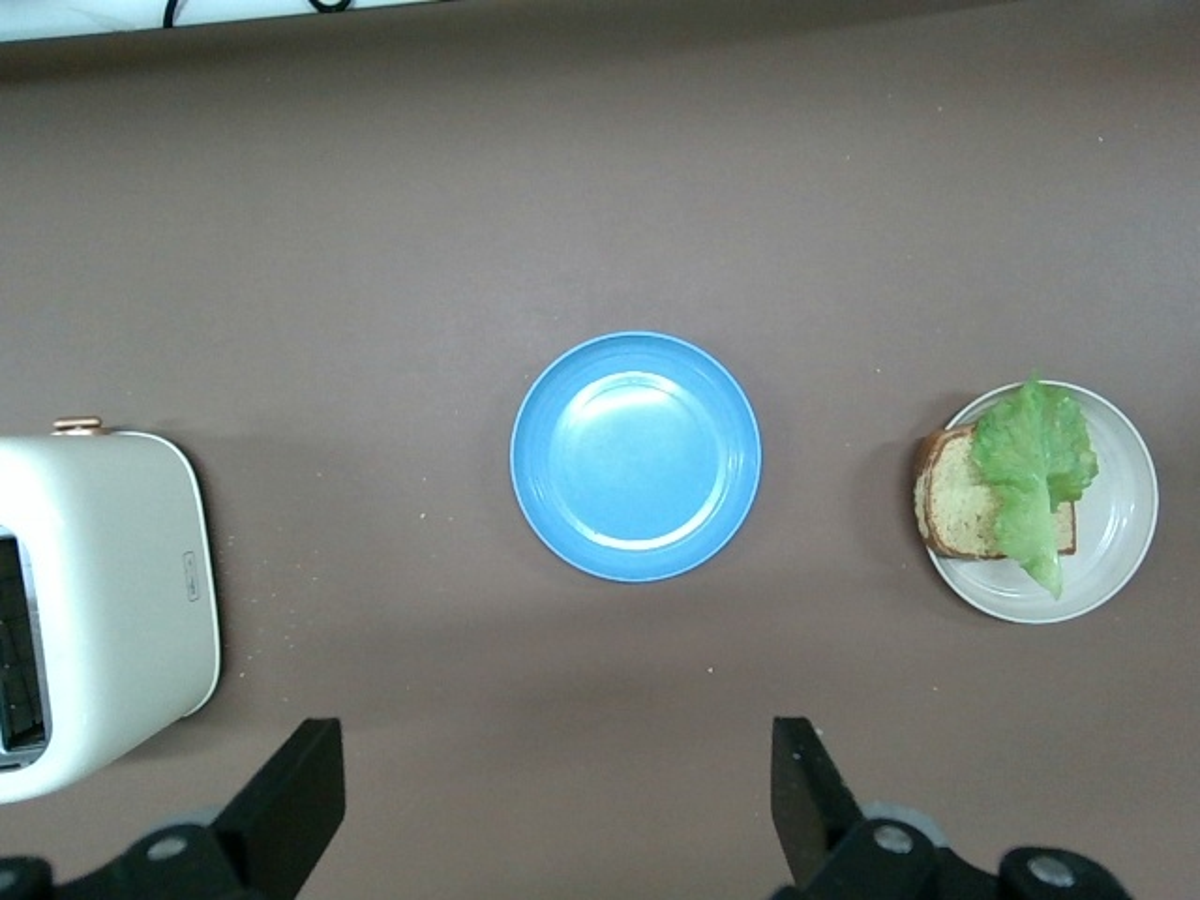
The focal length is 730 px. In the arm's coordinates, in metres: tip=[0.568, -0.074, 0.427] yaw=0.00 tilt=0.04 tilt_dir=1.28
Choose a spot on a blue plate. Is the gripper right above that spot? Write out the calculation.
Blue plate: pixel (634, 435)
Where the gripper would land: (589, 506)
Offset right in the image ≈ 0.038 m
Offset up in the image ≈ 0.057 m
Image right, in the arm's axes = (cos(yaw), sin(yaw)) = (cos(0.00), sin(0.00)) = (1.000, 0.000)
Image up, in the arm's axes = (-sin(yaw), cos(yaw)) = (0.000, 1.000)
Move = offset right × image right + offset up × image up = 0.038 × (1.000, 0.000) + 0.057 × (0.000, 1.000) = (0.038, 0.057) m
Goal = tip + move = (0.568, -0.074) + (0.038, 0.057) = (0.606, -0.017) m
Length of the move = √(0.038² + 0.057²) = 0.069 m
Lined up (within 0.02 m)? 0.069 ≥ 0.02, so no
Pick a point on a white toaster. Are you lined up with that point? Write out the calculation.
White toaster: pixel (109, 642)
Where the gripper would land: (589, 506)
Offset right in the image ≈ -0.302 m
Offset up in the image ≈ -0.063 m
Image right, in the arm's axes = (cos(yaw), sin(yaw)) = (cos(0.00), sin(0.00)) = (1.000, 0.000)
Image up, in the arm's axes = (-sin(yaw), cos(yaw)) = (0.000, 1.000)
Move = offset right × image right + offset up × image up = -0.302 × (1.000, 0.000) + (-0.063) × (0.000, 1.000) = (-0.302, -0.063) m
Goal = tip + move = (0.568, -0.074) + (-0.302, -0.063) = (0.266, -0.137) m
Length of the move = √((-0.302)² + (-0.063)²) = 0.309 m
Lined up (within 0.02 m)? 0.309 ≥ 0.02, so no
